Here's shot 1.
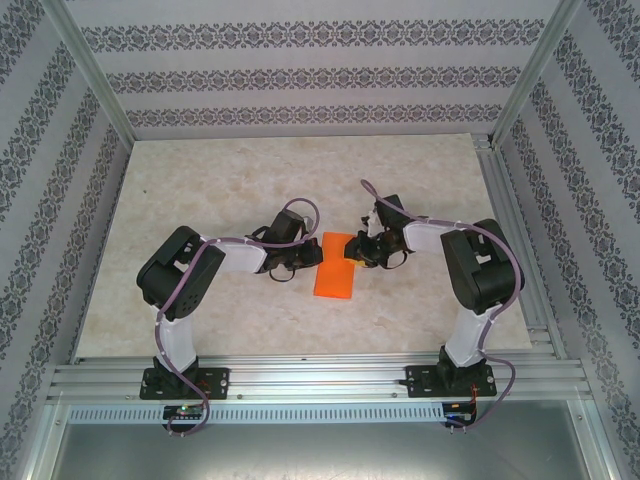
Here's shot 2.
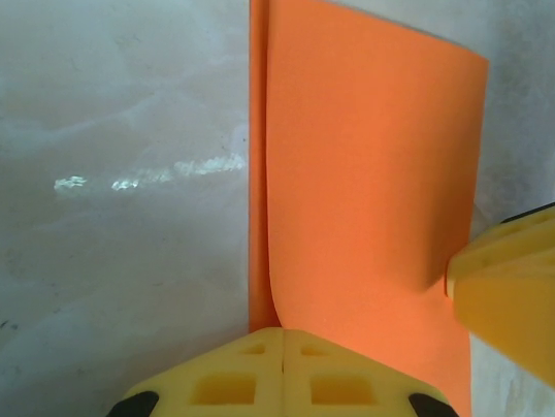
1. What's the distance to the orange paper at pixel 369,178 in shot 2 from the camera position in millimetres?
111 millimetres
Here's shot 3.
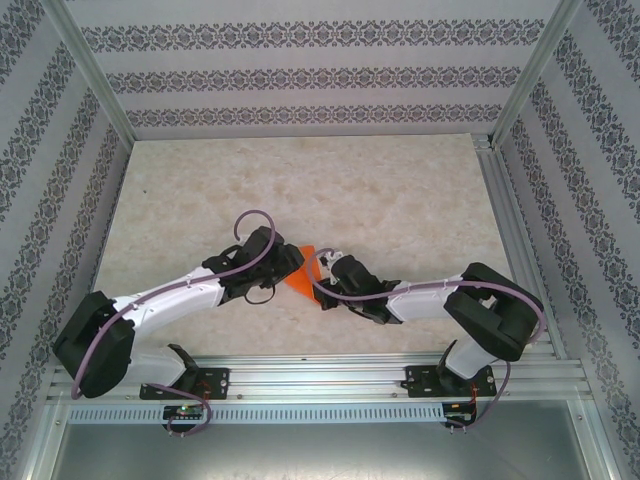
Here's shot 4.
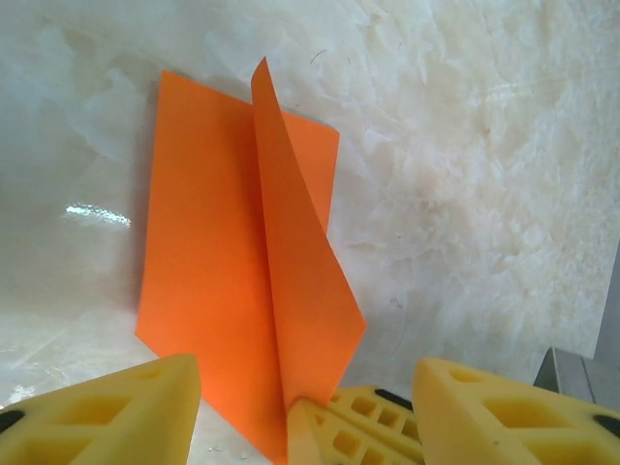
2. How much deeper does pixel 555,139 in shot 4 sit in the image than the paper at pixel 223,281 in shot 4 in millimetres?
194 millimetres
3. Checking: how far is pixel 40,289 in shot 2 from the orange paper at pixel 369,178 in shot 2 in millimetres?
81 millimetres
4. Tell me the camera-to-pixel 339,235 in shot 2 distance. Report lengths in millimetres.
106 millimetres
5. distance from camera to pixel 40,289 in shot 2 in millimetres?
65 millimetres
